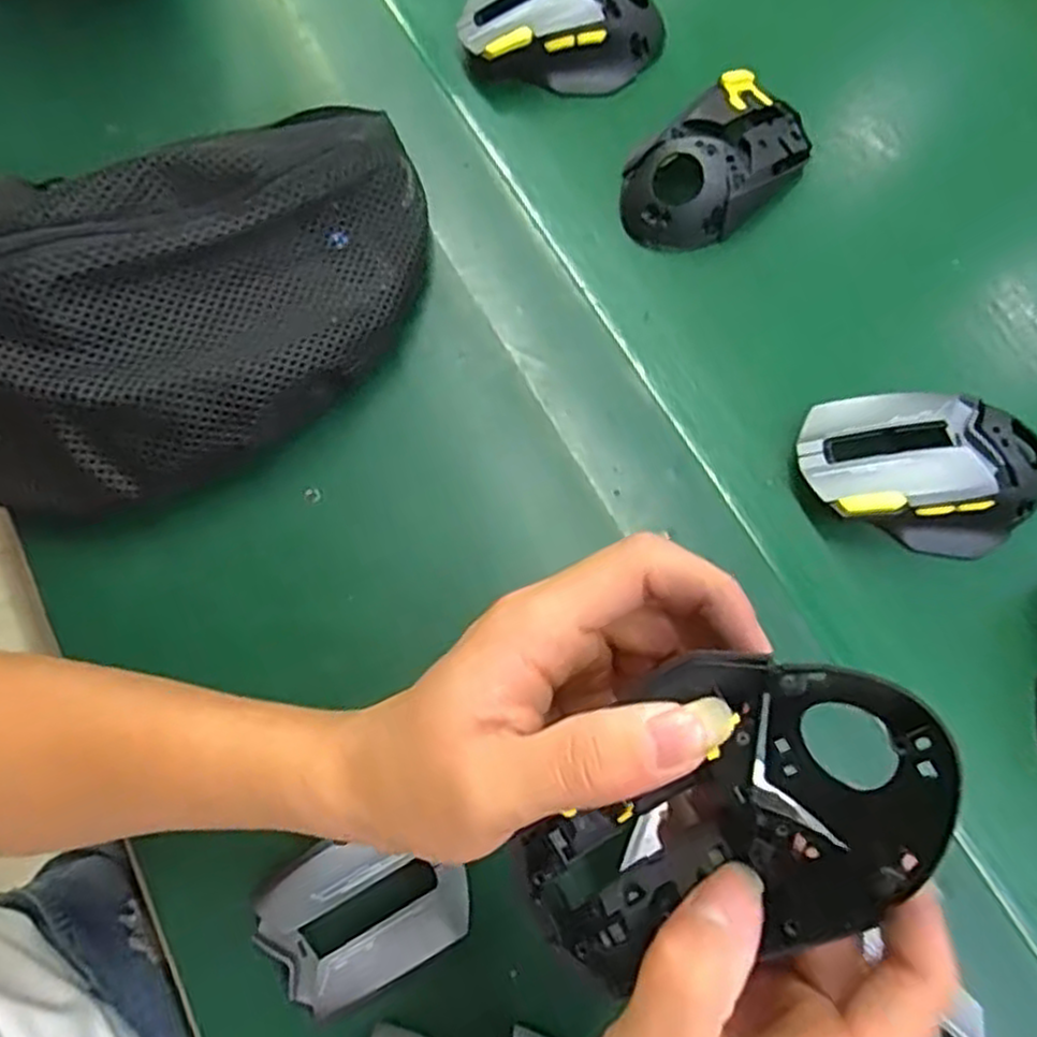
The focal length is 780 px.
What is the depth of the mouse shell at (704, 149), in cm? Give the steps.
Edges: (634, 242), (787, 102)
True size ≈ 11.2 cm
Size in the image = sqrt((787 - 634)^2 + (242 - 102)^2) = 207 px
Depth = focal length * true size / size in the image = 780 * 11.2 / 207 = 42.2 cm
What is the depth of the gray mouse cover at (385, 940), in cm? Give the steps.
Edges: (286, 988), (468, 876)
True size ≈ 8.4 cm
Size in the image = sqrt((468 - 286)^2 + (988 - 876)^2) = 214 px
Depth = focal length * true size / size in the image = 780 * 8.4 / 214 = 30.6 cm
